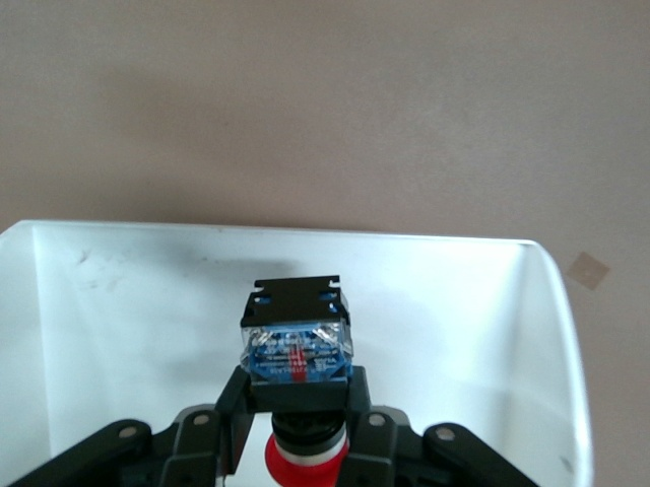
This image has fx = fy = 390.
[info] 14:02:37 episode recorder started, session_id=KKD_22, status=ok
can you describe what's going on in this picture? a black gripper is holding a push button switch with a red cap and a clear and blue body with a black end. behind it is a white plastic bin sitting on a plain brownish surface.
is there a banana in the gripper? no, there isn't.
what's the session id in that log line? the session id is KKD_22.
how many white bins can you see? there's one white bin.
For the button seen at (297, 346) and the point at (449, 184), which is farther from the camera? the point at (449, 184)
